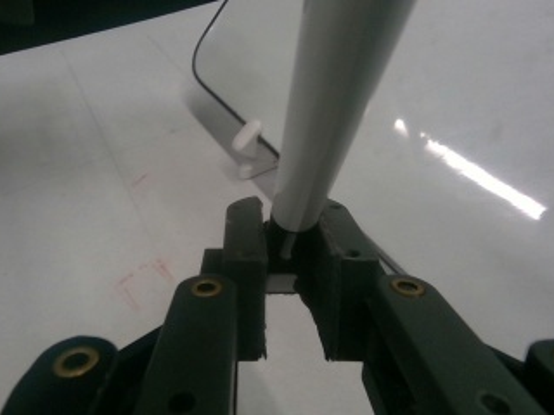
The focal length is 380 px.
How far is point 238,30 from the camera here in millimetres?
269

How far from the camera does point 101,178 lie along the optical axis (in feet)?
0.836

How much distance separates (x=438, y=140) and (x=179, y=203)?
151mm

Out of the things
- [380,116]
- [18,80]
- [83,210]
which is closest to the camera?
[380,116]

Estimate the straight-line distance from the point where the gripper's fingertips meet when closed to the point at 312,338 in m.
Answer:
0.084

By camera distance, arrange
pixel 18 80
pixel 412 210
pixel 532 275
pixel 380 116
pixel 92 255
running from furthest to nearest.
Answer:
pixel 18 80 → pixel 92 255 → pixel 380 116 → pixel 412 210 → pixel 532 275

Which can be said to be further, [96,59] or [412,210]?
[96,59]

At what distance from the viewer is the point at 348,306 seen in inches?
3.04

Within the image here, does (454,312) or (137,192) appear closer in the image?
(454,312)

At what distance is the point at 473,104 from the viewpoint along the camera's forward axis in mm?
160

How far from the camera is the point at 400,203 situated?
16.7 centimetres

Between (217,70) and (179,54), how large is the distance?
0.137 meters

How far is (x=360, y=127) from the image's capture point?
18.9 centimetres

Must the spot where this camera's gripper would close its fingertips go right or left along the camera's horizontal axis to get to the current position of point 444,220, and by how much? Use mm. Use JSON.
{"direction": "right", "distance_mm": 66}

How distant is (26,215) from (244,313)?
221 millimetres

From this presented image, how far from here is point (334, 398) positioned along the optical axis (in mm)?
157

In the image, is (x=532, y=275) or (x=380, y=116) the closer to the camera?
(x=532, y=275)

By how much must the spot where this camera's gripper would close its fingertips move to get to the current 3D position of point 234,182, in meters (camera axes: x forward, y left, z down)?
(0.135, 0.029, -0.023)

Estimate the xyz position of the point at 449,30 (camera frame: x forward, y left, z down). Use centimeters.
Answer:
(17.5, -7.7, -8.0)

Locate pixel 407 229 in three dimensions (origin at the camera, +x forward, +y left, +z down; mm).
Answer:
(163, -55, 9)

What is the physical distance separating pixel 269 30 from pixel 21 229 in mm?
205

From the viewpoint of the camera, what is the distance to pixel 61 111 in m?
0.315

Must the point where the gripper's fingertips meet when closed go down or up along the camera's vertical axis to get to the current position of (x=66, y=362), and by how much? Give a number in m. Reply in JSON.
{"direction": "down", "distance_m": 0.017}

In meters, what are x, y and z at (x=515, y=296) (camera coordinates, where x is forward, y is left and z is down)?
(0.136, -0.082, 0.031)

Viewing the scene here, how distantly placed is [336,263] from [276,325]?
0.113 meters

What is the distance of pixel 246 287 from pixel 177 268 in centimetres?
13.6

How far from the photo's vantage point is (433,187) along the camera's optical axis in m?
0.161
